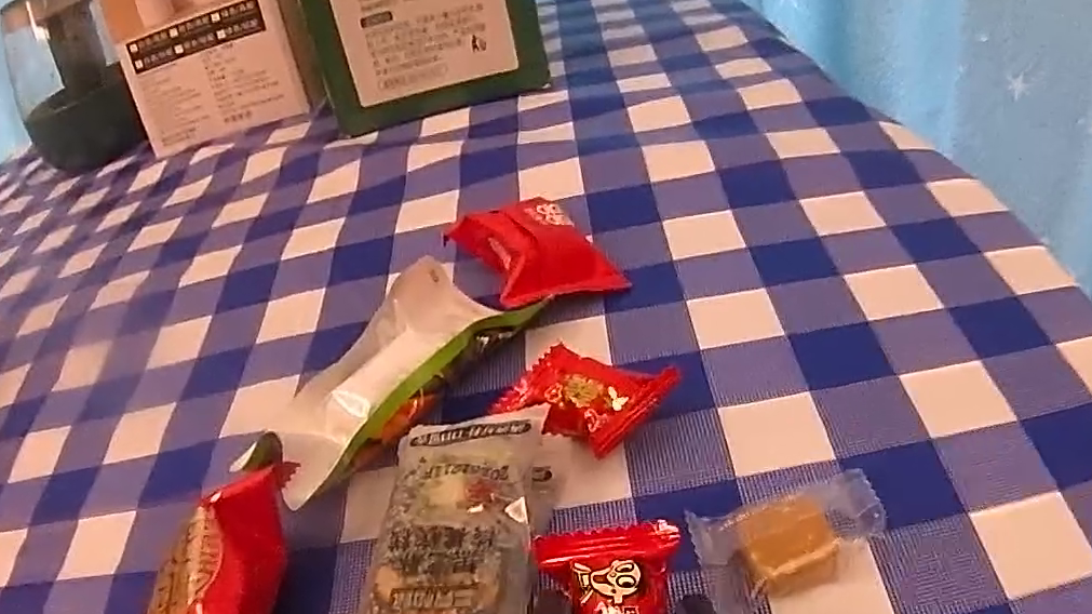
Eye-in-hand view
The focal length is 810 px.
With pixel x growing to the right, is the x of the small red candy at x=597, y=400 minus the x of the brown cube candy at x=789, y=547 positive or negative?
negative
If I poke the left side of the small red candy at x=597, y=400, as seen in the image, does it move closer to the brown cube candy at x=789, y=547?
yes
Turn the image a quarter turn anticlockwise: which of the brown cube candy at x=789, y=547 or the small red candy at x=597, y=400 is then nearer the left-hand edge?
the small red candy
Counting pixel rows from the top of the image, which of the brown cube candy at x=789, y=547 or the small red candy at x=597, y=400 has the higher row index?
the brown cube candy
